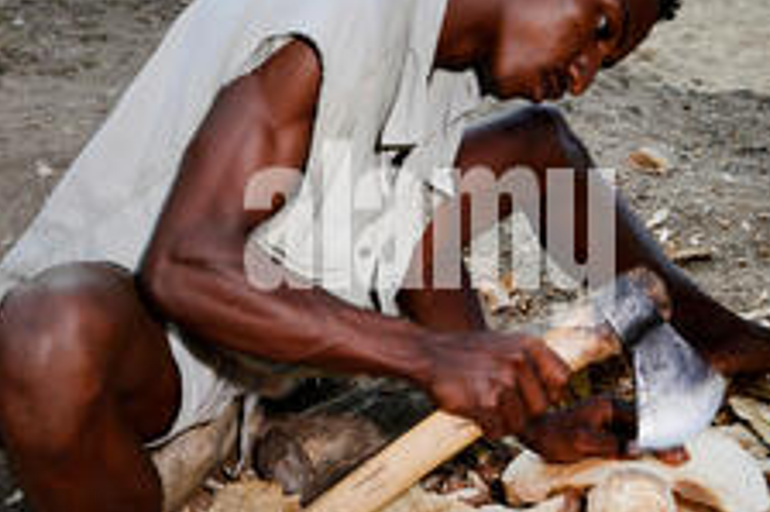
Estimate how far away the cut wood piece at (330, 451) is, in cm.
248.6
